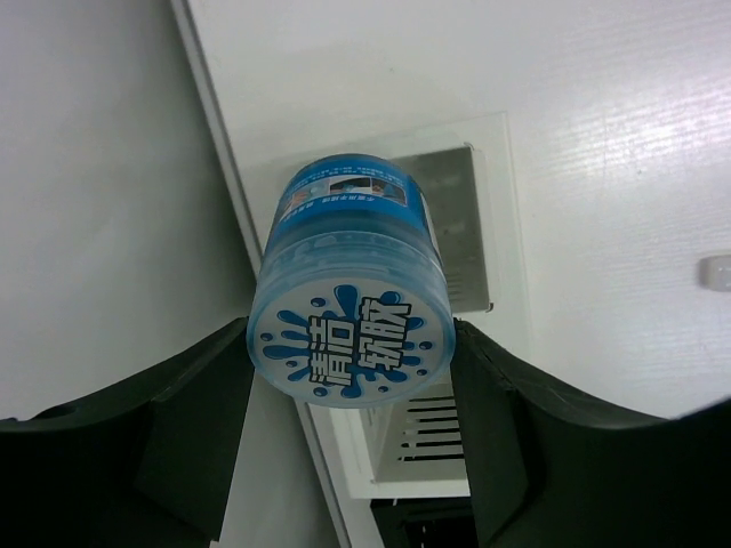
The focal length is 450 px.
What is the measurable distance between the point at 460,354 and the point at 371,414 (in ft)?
0.456

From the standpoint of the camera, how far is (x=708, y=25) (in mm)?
266

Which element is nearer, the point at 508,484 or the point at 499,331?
the point at 508,484

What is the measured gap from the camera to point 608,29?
27.6 centimetres

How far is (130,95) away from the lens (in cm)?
37.3

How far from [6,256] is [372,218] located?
0.812 ft

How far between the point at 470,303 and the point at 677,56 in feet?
0.704

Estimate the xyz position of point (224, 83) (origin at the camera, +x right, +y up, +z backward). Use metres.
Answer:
(-0.108, 0.142, -0.331)

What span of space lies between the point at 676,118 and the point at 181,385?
326mm

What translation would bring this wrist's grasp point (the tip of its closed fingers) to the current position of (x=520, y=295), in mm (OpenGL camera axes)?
(75, 9, -53)

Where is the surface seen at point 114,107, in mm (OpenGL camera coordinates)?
(-205, 134, -356)

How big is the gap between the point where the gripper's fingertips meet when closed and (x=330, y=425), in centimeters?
11.1

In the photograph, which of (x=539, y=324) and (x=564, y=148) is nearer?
(x=564, y=148)

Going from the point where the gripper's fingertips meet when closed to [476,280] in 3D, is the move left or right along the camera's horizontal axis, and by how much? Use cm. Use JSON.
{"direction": "right", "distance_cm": 5.7}

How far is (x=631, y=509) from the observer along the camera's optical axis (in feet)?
0.169

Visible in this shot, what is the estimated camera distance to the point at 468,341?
0.120 m

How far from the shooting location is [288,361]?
136mm

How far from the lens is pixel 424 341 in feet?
0.427

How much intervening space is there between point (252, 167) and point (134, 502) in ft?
0.992

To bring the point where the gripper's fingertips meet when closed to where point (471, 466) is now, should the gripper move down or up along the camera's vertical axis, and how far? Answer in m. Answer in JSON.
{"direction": "down", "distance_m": 0.032}

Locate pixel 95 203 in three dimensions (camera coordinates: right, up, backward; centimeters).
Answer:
(-20.1, 5.2, -32.6)

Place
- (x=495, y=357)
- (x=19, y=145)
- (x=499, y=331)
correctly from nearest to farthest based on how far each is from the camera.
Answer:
(x=495, y=357)
(x=499, y=331)
(x=19, y=145)

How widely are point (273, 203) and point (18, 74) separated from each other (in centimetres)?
17.9

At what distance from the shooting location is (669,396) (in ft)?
1.079

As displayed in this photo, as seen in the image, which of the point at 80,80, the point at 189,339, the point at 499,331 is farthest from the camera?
the point at 189,339

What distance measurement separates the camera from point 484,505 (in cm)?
10.3

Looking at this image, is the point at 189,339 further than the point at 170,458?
Yes
